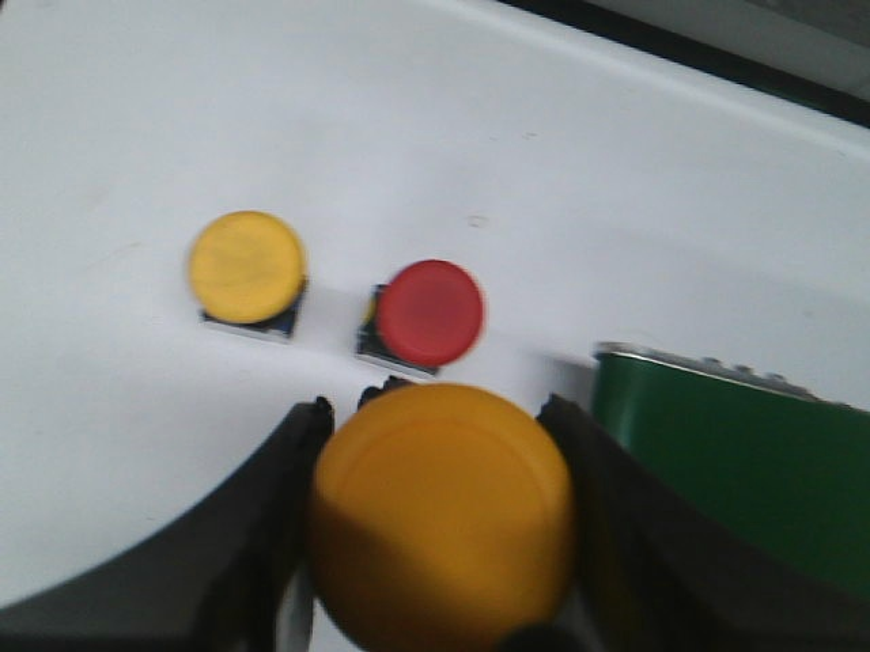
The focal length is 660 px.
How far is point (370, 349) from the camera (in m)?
0.258
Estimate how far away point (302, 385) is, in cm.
28.6
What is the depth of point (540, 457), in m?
0.102
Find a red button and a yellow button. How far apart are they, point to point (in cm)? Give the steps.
Red button: pixel (430, 306), depth ~ 22.7 cm
Yellow button: pixel (246, 270), depth ~ 21.7 cm
Gap across the image ~ 6.1 cm
Depth gap = 22.7 - 21.7 = 1.0 cm
Total distance = sqrt(gap across the image**2 + depth gap**2) = sqrt(6.1**2 + 1.0**2) = 6.2 cm
